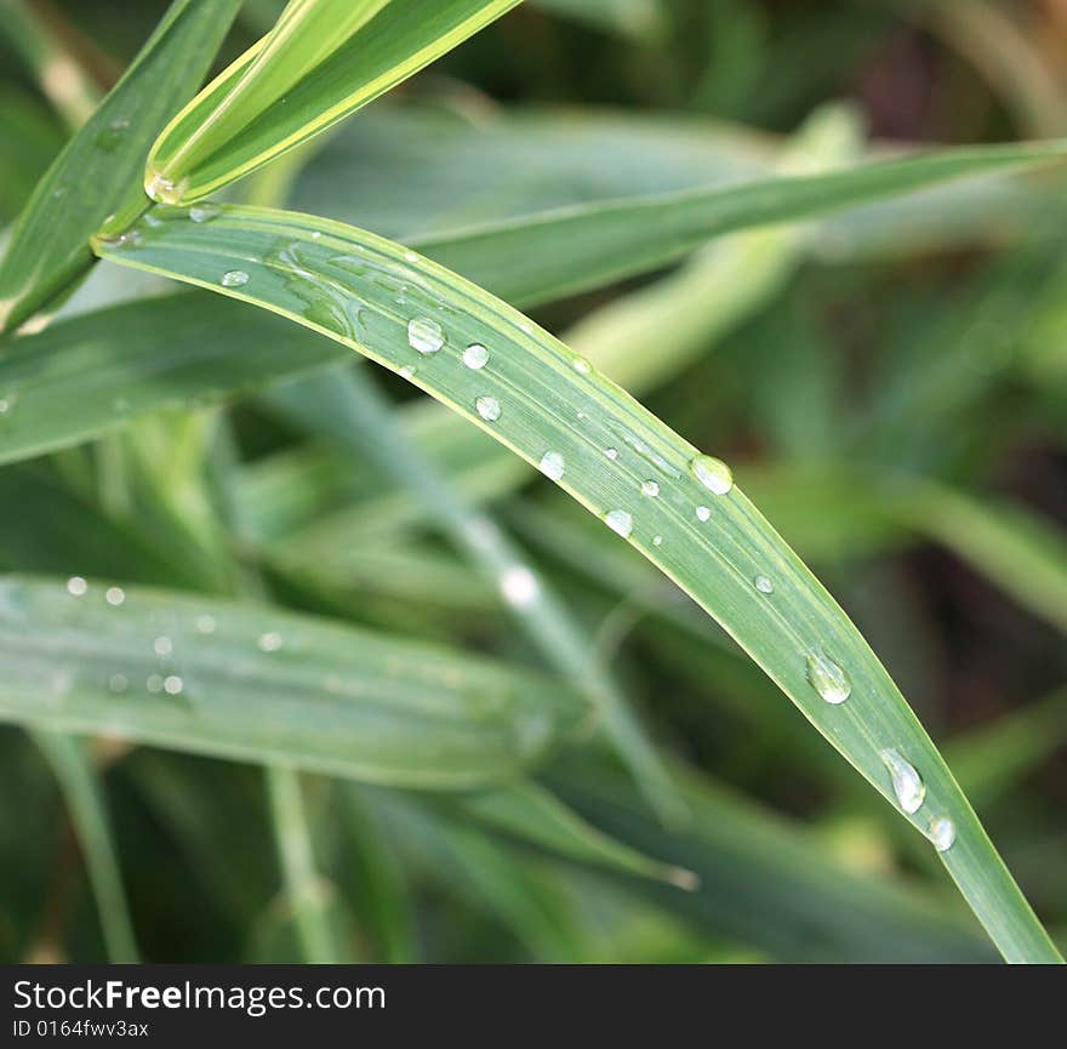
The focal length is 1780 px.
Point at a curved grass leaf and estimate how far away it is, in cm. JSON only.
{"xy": [600, 477], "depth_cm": 12.3}
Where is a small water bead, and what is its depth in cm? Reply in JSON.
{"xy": [905, 781], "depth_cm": 12.2}
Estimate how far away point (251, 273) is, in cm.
12.5
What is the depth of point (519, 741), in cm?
18.3
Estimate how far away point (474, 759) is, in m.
0.179
